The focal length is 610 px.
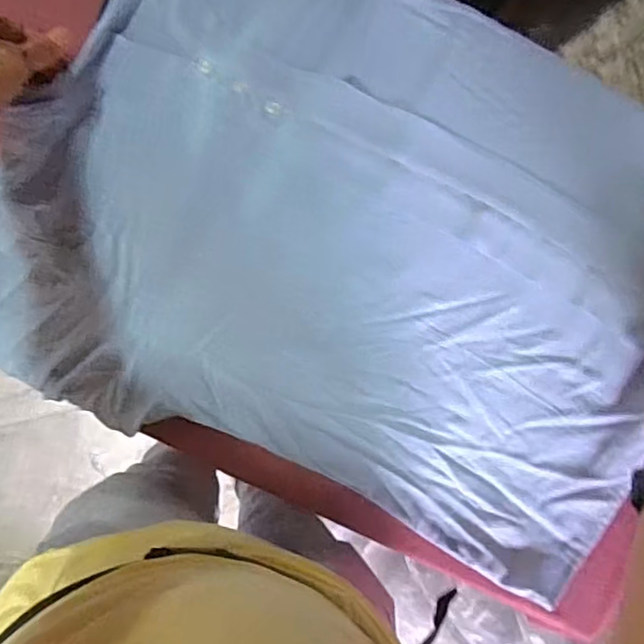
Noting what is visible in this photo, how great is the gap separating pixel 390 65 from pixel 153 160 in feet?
0.719

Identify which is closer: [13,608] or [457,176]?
[13,608]

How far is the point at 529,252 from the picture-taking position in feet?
1.761

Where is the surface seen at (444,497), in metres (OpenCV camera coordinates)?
(0.114, 0.162, 0.559)

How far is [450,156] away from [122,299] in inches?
12.31

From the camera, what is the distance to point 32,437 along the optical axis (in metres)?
1.322

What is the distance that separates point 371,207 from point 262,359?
6.54 inches

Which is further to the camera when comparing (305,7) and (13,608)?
(305,7)

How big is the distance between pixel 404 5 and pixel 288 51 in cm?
10.7

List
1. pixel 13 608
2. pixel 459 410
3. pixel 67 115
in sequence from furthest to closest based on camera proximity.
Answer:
pixel 459 410 → pixel 67 115 → pixel 13 608

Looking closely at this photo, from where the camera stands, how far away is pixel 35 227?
518mm

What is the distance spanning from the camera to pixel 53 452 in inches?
52.19

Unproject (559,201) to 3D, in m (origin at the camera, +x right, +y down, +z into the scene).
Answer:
(0.209, -0.106, 0.530)

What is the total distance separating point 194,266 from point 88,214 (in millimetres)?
99

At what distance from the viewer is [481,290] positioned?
543mm

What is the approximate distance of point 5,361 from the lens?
1.745ft

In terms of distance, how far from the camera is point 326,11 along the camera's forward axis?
51.7 cm

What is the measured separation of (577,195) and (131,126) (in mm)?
389

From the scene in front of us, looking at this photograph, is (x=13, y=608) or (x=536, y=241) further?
(x=536, y=241)

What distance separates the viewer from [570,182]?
52.9 cm

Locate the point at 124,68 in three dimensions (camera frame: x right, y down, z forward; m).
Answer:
(-0.165, -0.212, 0.515)

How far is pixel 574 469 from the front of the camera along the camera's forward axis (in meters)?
0.562

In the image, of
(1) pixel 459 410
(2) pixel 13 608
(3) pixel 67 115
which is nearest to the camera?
(2) pixel 13 608
